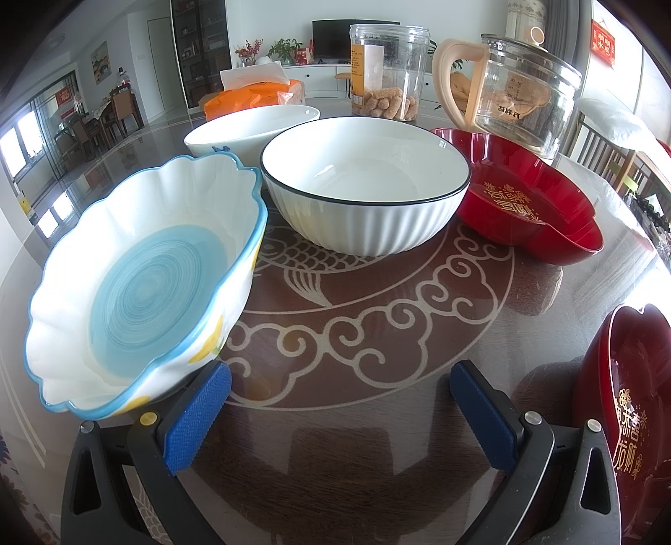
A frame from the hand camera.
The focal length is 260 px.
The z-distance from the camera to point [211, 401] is 85 mm.
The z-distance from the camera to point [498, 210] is 123 mm.
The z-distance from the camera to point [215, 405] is 88 mm.
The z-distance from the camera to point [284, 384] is 110 mm.
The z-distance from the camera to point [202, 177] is 144 mm.
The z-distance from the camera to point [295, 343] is 121 mm.
